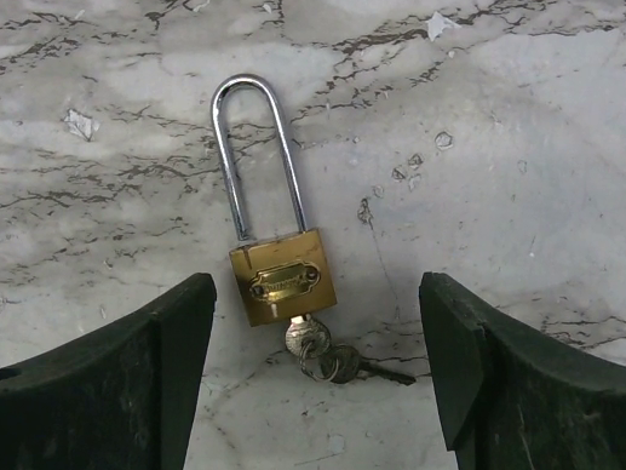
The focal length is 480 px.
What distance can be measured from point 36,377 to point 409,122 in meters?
0.126

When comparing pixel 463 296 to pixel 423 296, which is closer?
pixel 463 296

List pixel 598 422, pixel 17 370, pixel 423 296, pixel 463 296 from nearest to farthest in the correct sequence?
pixel 598 422, pixel 17 370, pixel 463 296, pixel 423 296

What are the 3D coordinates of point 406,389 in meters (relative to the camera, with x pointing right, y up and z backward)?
(0.033, -0.055, -0.169)

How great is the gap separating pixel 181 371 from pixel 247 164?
0.071 metres

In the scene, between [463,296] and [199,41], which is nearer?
[463,296]

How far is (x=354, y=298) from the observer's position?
165 mm

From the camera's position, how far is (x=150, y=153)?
16.1cm

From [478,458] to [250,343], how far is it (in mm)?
93

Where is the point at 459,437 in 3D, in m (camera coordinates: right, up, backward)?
(0.033, -0.046, -0.106)

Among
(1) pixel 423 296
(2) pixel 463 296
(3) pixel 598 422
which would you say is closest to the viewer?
(3) pixel 598 422

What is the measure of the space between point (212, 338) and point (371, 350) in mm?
55

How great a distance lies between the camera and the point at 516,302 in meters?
0.164

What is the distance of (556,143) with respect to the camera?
0.156 meters

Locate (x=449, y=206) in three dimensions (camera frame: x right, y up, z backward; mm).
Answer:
(47, 10, -160)

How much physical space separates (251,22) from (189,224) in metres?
0.070

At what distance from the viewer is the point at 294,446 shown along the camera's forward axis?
17.3 centimetres

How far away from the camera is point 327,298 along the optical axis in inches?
6.10

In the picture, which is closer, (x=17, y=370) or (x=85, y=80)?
(x=17, y=370)

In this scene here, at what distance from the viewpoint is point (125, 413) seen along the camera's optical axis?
8.8 cm

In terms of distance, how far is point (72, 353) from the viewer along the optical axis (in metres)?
0.089

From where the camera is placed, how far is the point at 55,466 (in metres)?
0.067
